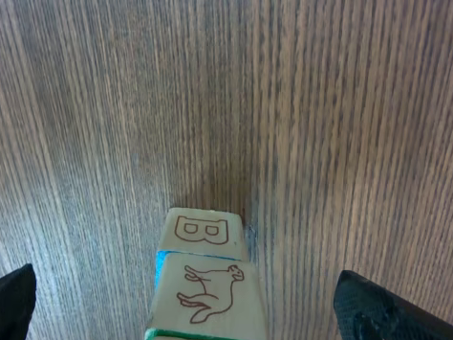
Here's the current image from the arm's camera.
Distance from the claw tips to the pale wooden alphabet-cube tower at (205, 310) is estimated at 2 cm.
